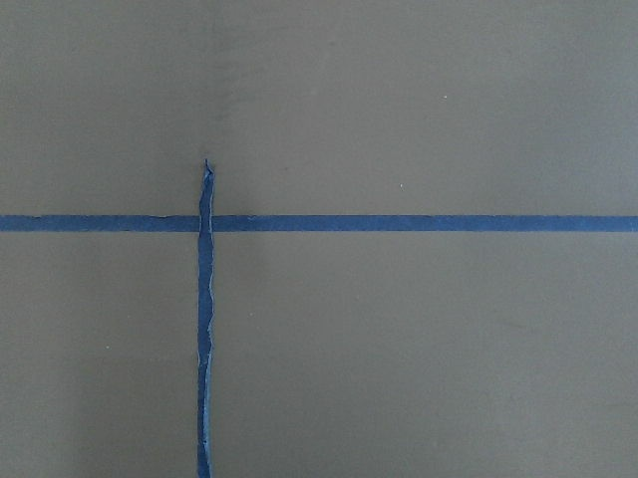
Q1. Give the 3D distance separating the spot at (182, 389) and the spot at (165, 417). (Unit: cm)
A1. about 2.0 centimetres

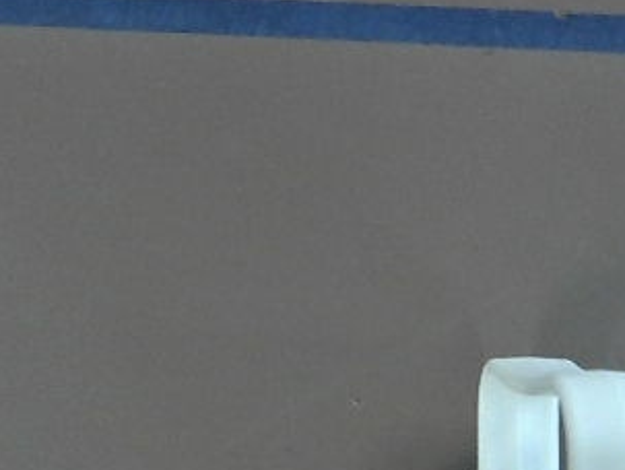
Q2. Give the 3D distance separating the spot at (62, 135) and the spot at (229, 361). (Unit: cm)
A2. about 7.2 centimetres

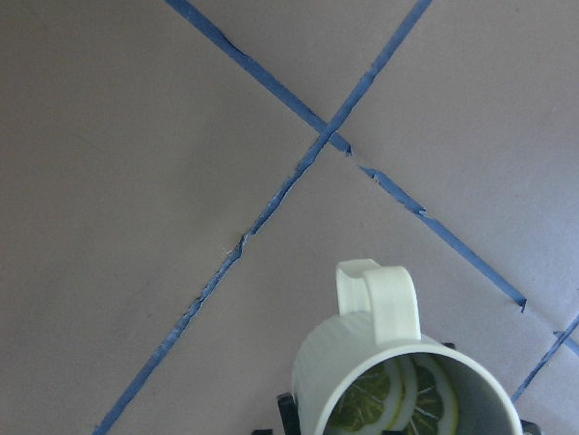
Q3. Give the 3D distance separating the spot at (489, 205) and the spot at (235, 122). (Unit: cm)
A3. about 26.0 centimetres

